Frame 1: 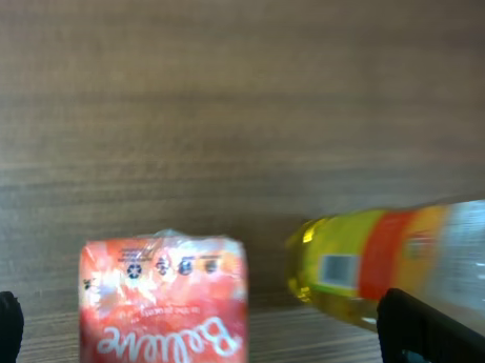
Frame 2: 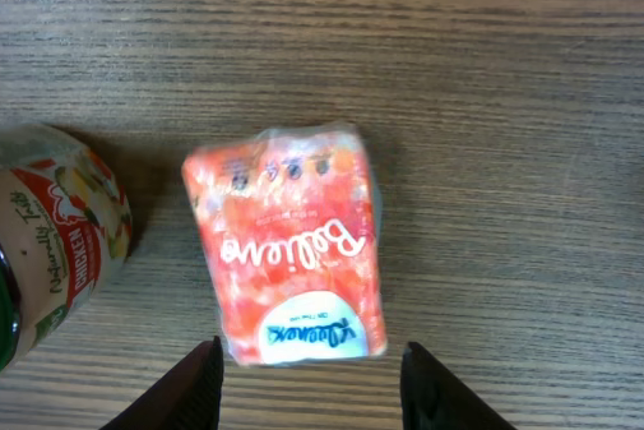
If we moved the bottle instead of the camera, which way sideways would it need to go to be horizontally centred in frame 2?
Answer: right
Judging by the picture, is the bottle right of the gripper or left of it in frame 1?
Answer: right
